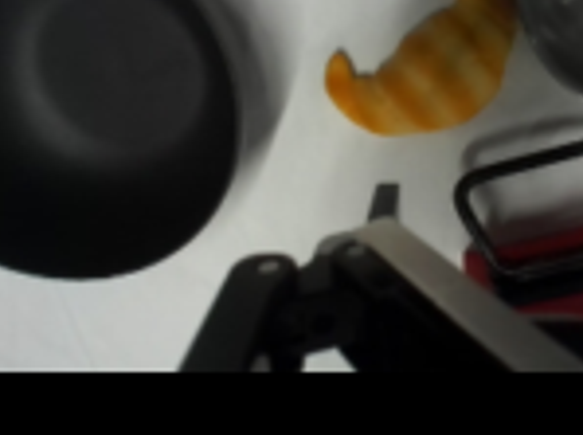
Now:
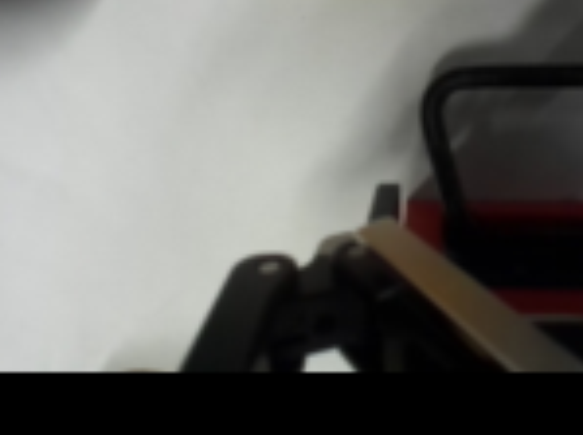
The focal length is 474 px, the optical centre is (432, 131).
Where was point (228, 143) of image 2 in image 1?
hidden
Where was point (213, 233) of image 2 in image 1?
hidden
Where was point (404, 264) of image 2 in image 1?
on the gripper
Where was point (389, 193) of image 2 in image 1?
on the gripper
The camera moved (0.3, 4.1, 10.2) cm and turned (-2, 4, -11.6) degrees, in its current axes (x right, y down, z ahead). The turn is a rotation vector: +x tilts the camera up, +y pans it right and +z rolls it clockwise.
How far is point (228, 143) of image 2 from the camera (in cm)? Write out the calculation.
In image 1: hidden, so can't triangulate
Estimated depth ≈ 19.0 cm
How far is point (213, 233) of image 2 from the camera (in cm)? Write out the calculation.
In image 1: hidden, so can't triangulate
Estimated depth ≈ 20.5 cm
